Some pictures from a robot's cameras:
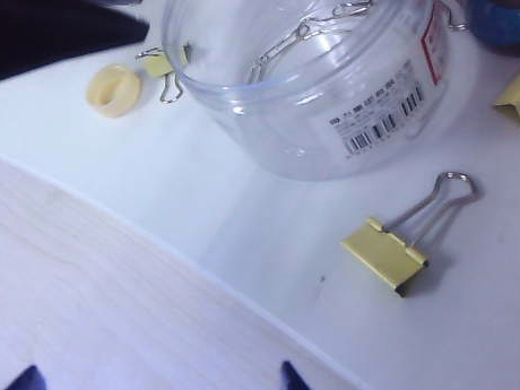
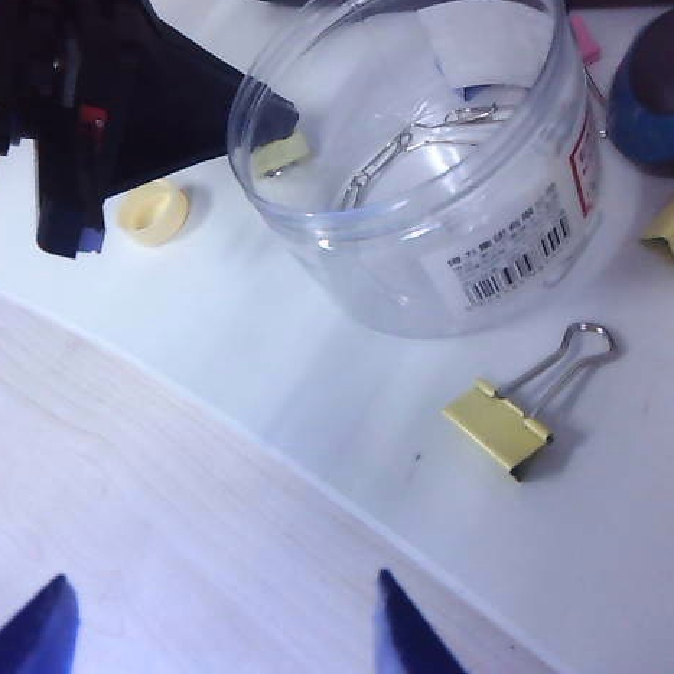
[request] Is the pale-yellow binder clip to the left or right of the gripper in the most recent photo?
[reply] right
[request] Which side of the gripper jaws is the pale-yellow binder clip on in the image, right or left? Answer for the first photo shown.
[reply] right
